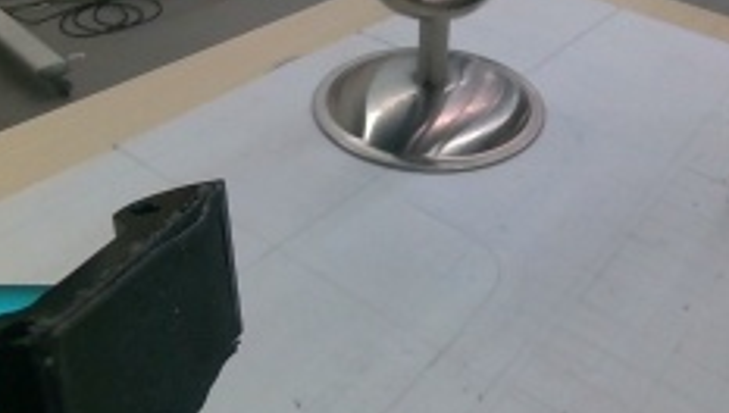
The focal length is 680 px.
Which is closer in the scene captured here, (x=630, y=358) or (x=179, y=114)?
(x=630, y=358)

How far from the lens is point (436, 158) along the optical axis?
387 millimetres

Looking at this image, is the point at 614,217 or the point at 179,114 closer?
the point at 614,217

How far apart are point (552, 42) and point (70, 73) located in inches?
58.99

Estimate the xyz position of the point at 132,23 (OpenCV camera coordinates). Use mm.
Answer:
(-623, -505, 1956)

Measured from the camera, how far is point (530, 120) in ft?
1.369

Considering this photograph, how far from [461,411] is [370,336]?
52mm

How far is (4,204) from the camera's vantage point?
1.217ft

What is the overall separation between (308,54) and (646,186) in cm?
25.4

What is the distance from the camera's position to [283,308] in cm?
30.8

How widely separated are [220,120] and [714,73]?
1.166 ft

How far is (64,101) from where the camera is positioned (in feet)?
5.380

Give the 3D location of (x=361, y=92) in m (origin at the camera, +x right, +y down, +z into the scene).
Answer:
(0.000, -0.073, 0.438)

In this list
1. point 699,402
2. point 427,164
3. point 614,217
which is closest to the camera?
point 699,402

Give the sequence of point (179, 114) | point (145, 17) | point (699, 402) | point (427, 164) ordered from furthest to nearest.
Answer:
point (145, 17), point (179, 114), point (427, 164), point (699, 402)

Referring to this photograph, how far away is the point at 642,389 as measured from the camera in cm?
26.7

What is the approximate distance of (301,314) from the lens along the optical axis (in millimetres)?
305

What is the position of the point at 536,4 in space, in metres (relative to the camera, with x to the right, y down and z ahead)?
(0.149, -0.174, 0.563)

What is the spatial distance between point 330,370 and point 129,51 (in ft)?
5.619

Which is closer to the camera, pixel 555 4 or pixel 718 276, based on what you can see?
pixel 718 276

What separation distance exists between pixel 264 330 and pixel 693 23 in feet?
1.643

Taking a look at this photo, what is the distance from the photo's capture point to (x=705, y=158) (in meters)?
0.391

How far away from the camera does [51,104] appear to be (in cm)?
163.5
